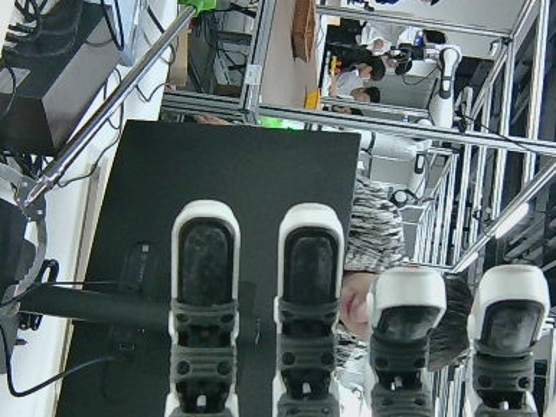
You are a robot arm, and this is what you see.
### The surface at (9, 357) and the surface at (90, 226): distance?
310 mm

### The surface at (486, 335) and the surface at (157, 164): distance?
731 mm

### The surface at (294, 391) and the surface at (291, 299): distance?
27 mm

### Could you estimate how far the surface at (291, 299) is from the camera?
194 mm

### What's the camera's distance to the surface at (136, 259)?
826 mm

